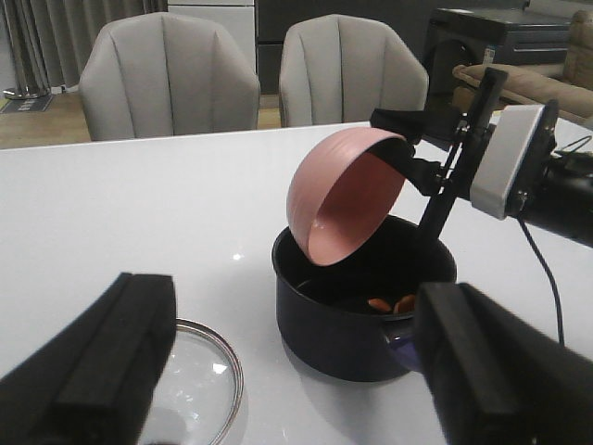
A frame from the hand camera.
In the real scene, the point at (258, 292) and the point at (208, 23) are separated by one hundred five centimetres, point to point.
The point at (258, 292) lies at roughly fifty centimetres from the camera.
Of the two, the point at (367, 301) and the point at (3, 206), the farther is the point at (3, 206).
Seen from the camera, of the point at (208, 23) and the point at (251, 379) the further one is the point at (208, 23).
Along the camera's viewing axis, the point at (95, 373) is seven centimetres out.
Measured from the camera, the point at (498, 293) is fifty-one centimetres away.
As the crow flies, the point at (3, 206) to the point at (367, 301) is fifty-three centimetres.
